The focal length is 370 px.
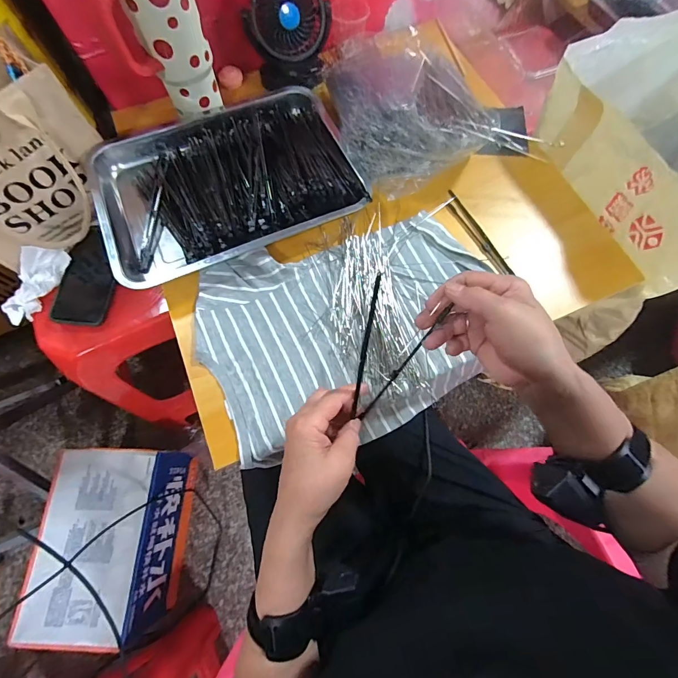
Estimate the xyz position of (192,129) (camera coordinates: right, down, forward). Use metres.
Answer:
(-0.220, -0.316, 0.550)

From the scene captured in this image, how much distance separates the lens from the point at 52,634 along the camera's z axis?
0.659 m

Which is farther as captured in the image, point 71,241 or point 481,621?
point 71,241

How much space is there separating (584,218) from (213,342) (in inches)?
21.51

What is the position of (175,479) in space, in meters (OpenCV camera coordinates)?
(-0.358, 0.308, 0.817)

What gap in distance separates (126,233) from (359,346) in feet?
1.171

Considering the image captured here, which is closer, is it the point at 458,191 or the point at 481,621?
the point at 481,621

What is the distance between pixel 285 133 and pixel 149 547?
0.787 m

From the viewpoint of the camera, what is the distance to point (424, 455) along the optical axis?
452 millimetres

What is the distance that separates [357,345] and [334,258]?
0.420 ft

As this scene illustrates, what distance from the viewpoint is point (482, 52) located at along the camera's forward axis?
646 millimetres

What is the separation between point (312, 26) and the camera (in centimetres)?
53.5

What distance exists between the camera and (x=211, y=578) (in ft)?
2.781

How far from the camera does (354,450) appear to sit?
1.122 ft

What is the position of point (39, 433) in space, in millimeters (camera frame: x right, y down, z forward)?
(-775, 245, 970)

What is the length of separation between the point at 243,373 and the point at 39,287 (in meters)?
0.367

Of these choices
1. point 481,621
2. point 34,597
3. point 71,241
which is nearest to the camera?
point 481,621

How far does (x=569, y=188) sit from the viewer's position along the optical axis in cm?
52.5

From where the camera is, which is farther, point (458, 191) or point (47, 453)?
point (47, 453)

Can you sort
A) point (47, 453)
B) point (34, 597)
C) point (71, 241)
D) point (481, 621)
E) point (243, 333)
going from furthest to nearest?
1. point (47, 453)
2. point (34, 597)
3. point (71, 241)
4. point (243, 333)
5. point (481, 621)

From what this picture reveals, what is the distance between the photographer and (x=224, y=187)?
508 mm

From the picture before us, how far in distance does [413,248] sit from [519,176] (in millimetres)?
234

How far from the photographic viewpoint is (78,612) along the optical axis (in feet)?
2.244
